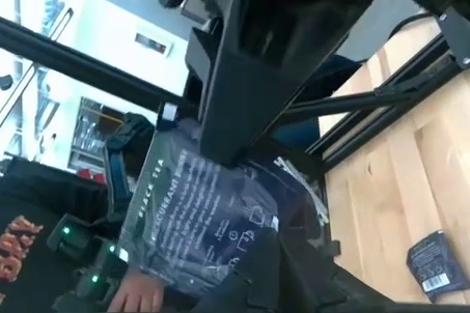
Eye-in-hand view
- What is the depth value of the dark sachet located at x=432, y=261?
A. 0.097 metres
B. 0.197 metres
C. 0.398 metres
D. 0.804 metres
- C.
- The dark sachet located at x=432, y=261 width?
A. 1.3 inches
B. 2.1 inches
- B.
